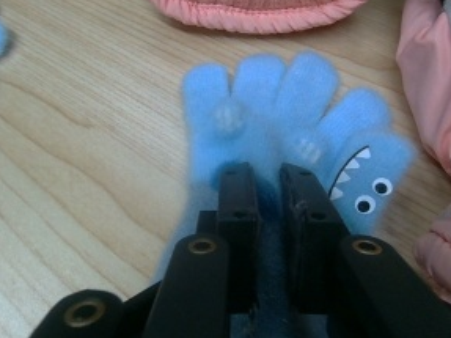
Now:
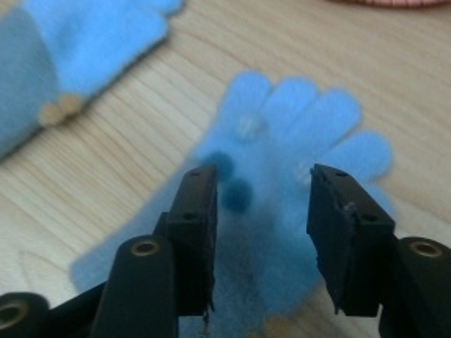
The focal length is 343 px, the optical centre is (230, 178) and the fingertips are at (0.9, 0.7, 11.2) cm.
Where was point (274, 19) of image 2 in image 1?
[119, 59]
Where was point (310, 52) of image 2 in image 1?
[157, 99]
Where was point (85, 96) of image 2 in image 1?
out of view
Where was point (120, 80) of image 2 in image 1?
out of view
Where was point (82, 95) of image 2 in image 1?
out of view
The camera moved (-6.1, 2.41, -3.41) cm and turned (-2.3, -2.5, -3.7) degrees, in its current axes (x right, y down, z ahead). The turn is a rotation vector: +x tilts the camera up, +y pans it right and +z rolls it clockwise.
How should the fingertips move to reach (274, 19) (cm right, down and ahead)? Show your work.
Same point in image 1: (119, 59)
Lens distortion: small
With the camera's turn undone = (119, 59) rotated by (2.3, 2.5, 3.7) degrees = (142, 38)
Shift in x = 142 − 274 = -132 px
Pixels from centre = 142 − 230 = -88 px
Depth = (focal length × move right − pixels from centre × move ahead) / shift = (343 × (-6.1) − (-88) × (-3.41)) / (-132) = (-2092.3 − 300.08) / (-132) = -2392.38 / (-132) = 18.1 cm
Right of the camera = (x − centre x) × depth / focal length = (274 − 230) × 18.1 / 343 = 2.3 cm
Down from the camera = (y − centre y) × depth / focal length = (19 − 178) × 18.1 / 343 = -8.4 cm
From the fingertips = (right, down, depth) − fingertips = (2.3, -8.4, 18.1) − (0.9, 0.7, 11.2) = (1.4, -9.1, 6.9) cm
Between the fingers? no
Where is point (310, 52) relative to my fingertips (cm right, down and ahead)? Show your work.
Same point in image 1: (157, 99)
Lens distortion: small
With the camera's turn undone = (157, 99) rotated by (2.3, 2.5, 3.7) degrees = (178, 81)
Shift in x = 178 − 310 = -132 px
Pixels from centre = 178 − 230 = -52 px
Depth = (focal length × move right − pixels from centre × move ahead) / shift = (343 × (-6.1) − (-52) × (-3.41)) / (-132) = (-2092.3 − 177.32) / (-132) = -2269.62 / (-132) = 17.2 cm
Right of the camera = (x − centre x) × depth / focal length = (310 − 230) × 17.2 / 343 = 4.0 cm
Down from the camera = (y − centre y) × depth / focal length = (52 − 178) × 17.2 / 343 = -6.3 cm
From the fingertips = (right, down, depth) − fingertips = (4.0, -6.3, 17.2) − (0.9, 0.7, 11.2) = (3.1, -7.0, 6.0) cm
Between the fingers? no
